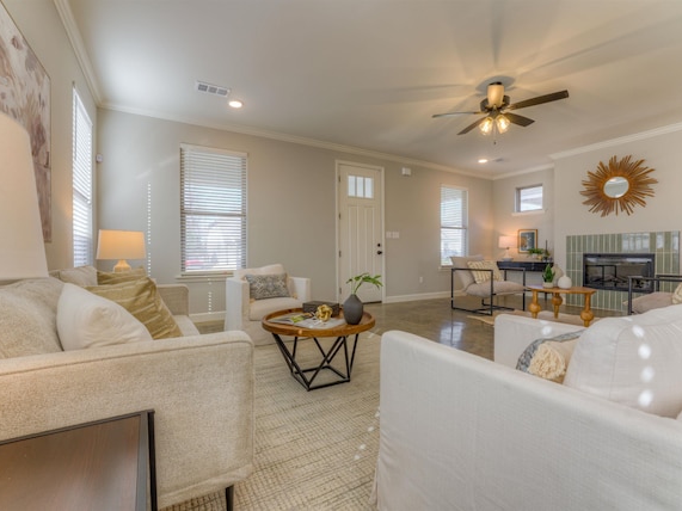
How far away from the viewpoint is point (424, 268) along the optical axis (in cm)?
623

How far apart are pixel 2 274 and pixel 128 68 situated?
336 cm

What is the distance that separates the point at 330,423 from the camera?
70.7 inches

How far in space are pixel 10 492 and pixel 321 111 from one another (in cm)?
401

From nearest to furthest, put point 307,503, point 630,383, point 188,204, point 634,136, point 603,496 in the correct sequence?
1. point 603,496
2. point 630,383
3. point 307,503
4. point 188,204
5. point 634,136

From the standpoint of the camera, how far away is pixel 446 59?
2.79m

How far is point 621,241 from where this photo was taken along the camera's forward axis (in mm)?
4927

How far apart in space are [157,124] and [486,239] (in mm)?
6612

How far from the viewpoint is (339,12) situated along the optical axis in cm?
224

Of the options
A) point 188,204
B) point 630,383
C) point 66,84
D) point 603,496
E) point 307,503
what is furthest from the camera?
point 188,204

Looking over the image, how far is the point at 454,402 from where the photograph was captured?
0.89 m

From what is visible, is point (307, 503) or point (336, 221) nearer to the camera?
point (307, 503)

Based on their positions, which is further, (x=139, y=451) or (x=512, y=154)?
(x=512, y=154)

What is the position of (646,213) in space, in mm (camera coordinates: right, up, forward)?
(4441, 618, 4698)

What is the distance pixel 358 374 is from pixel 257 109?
10.6ft

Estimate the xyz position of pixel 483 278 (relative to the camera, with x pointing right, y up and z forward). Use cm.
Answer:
(223, -37, 500)

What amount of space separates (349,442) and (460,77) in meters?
3.26

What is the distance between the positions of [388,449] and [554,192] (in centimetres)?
636

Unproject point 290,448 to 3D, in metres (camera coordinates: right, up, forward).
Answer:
(-0.26, -0.97, 1.57)

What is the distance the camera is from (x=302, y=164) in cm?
485

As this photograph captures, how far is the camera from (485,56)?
9.02ft

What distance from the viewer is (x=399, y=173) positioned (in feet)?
19.3

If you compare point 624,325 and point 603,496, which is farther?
point 624,325
